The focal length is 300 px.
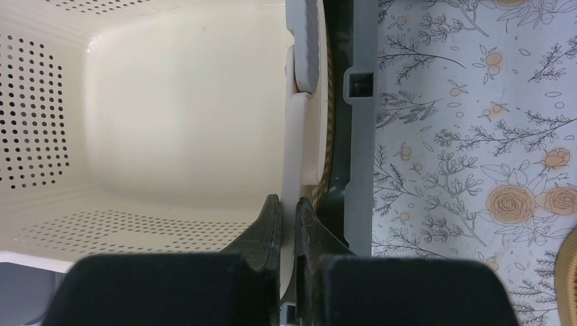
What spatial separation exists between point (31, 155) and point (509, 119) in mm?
507

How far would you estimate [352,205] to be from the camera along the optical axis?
163mm

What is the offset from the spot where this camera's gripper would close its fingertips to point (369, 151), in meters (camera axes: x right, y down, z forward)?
(0.043, -0.027, 0.010)

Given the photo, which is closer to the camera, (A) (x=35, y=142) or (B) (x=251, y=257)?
(B) (x=251, y=257)

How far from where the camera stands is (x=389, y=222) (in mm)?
319

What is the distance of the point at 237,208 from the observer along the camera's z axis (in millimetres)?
337

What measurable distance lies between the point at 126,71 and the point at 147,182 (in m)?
0.143

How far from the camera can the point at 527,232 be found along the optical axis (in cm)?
27.8

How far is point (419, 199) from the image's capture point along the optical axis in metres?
0.307

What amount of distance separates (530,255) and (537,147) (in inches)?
4.11

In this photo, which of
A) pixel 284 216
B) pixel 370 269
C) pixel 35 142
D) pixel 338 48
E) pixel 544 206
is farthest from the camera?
pixel 35 142

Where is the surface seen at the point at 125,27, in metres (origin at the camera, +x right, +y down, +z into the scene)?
(-0.206, -0.173, 0.362)

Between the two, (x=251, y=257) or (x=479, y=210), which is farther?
(x=479, y=210)

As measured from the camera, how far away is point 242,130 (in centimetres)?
33.0

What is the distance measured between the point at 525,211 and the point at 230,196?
0.985 ft

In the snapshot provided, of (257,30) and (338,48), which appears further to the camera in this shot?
(257,30)

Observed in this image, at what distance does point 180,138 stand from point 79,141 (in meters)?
0.139

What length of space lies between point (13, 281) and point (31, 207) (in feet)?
0.809

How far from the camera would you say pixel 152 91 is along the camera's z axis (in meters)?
0.361

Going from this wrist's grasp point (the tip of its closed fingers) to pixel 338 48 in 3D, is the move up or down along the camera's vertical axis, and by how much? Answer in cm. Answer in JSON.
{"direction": "up", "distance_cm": 8.3}

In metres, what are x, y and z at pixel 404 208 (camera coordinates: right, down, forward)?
(0.121, 0.045, 0.313)

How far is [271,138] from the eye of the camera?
0.317 metres

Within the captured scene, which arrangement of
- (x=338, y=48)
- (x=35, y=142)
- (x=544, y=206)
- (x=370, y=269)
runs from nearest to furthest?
(x=370, y=269) → (x=338, y=48) → (x=544, y=206) → (x=35, y=142)

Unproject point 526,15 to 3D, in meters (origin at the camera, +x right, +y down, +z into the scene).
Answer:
(0.212, -0.136, 0.262)

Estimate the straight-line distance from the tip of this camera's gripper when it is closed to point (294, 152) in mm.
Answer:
33

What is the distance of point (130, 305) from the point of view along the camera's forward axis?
1.20 inches

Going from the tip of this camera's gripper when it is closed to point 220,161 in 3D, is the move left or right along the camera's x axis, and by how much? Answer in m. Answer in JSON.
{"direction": "left", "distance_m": 0.081}
